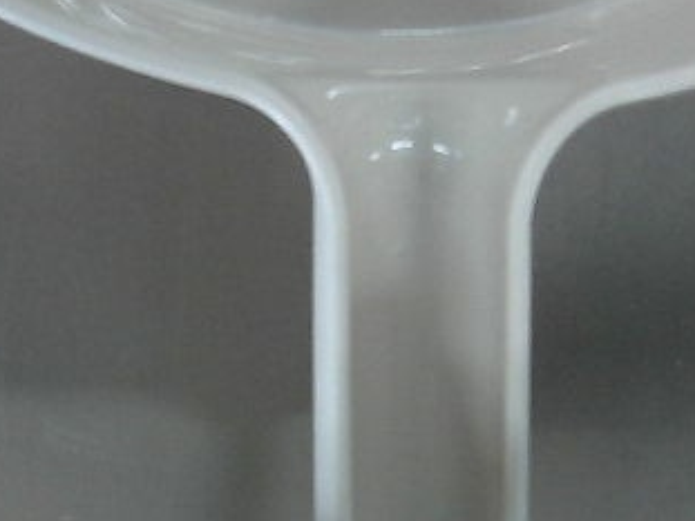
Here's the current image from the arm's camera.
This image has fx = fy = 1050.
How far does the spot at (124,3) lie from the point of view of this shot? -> 18.1 cm
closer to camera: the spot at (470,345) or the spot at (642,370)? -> the spot at (470,345)
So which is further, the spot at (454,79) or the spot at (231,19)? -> the spot at (231,19)
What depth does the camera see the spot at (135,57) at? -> 15.4 cm
